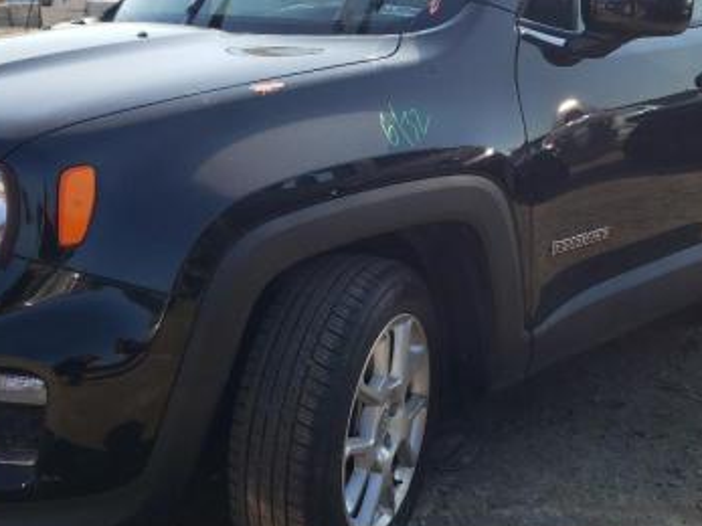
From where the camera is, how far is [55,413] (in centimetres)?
204

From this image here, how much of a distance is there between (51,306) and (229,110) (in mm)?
549

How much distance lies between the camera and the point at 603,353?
13.7 feet

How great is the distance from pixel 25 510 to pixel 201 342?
1.60 ft

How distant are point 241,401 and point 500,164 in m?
0.91

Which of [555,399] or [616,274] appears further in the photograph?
[555,399]

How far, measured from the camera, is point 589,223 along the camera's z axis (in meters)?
2.97

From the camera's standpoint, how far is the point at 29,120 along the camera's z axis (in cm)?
211

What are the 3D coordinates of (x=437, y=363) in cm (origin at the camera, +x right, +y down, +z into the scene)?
(23, 27, 284)

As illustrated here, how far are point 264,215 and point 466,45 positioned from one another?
83cm

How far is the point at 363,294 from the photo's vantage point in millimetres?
2370

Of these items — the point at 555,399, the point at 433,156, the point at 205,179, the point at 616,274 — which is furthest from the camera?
the point at 555,399

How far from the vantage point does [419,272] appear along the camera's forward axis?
278 centimetres

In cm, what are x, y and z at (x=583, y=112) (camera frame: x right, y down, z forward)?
(64, -42, 289)

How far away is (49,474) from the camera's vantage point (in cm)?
209

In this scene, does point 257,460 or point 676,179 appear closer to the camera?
point 257,460

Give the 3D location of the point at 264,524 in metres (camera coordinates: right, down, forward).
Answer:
(-0.19, 0.58, 2.35)

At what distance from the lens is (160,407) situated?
6.97 ft

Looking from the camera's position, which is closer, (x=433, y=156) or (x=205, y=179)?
(x=205, y=179)

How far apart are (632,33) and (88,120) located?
5.11ft

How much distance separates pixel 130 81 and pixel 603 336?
5.55 ft

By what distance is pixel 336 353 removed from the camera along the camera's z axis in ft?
7.53

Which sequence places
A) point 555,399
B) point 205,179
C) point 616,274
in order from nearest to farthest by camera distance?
point 205,179, point 616,274, point 555,399
